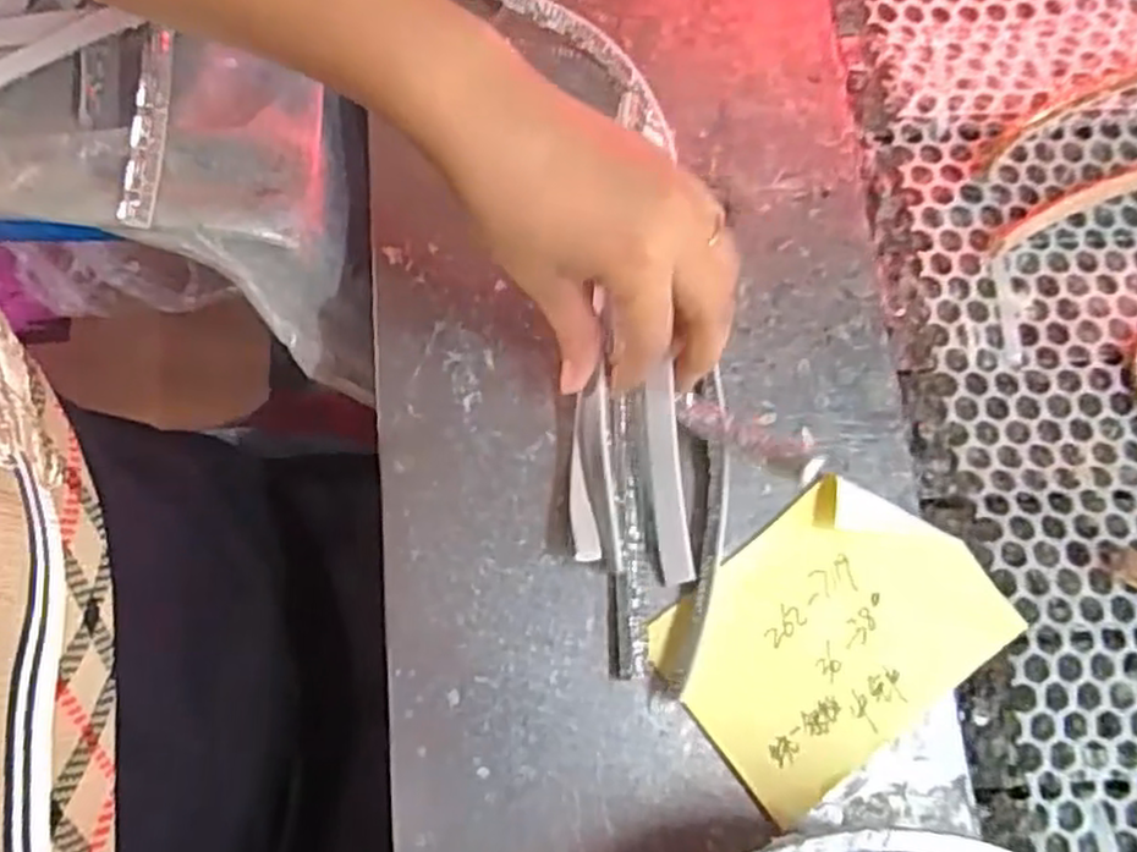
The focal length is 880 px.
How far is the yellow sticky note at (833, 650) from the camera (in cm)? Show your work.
Endpoints: (718, 753), (962, 542)
Real size ≈ 13.4 cm
Size in pixels = √((962 - 718)² + (753 - 542)²) = 323 px
Distance from the camera = focal length × real size / size in pixels = 880 × 13.4 / 323 = 36.5 cm
